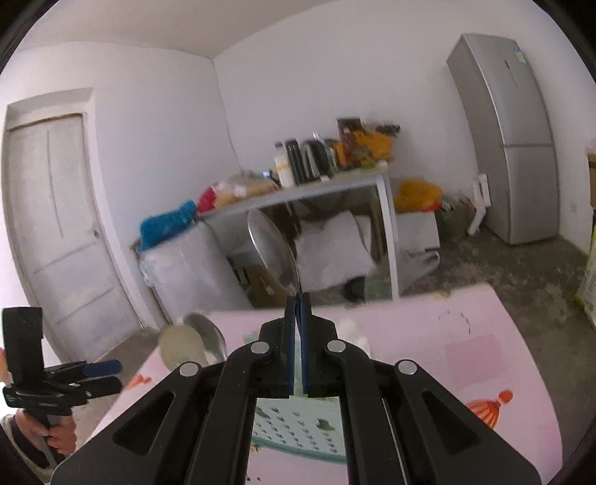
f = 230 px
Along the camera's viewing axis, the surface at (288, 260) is 116 mm out.
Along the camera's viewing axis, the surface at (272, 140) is 2230 mm out.
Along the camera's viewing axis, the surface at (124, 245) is 1307 mm out.
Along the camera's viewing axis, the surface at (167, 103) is 1629 mm out.
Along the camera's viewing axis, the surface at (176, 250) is 1042 mm out.
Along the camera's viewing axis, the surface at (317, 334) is 90 mm out.
